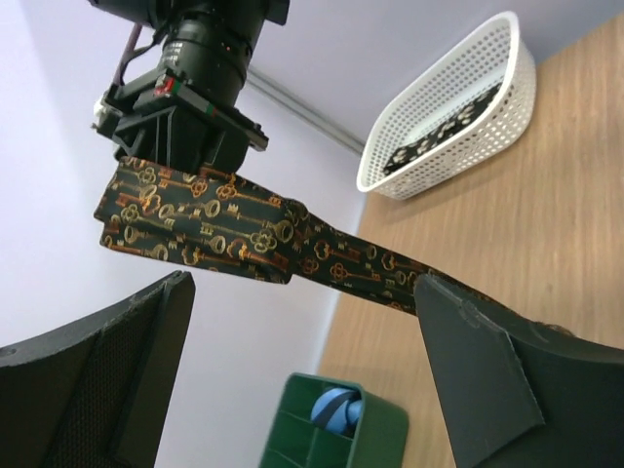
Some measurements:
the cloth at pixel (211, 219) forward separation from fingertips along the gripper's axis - 5.2 cm
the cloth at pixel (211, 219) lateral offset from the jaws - 4.9 cm left
